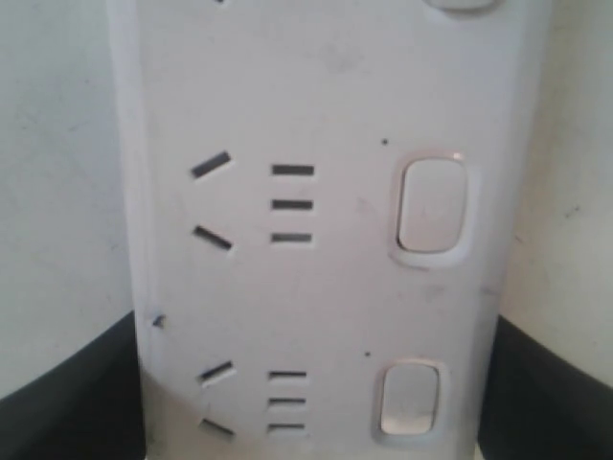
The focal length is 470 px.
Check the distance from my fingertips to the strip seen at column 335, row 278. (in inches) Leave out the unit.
1.9
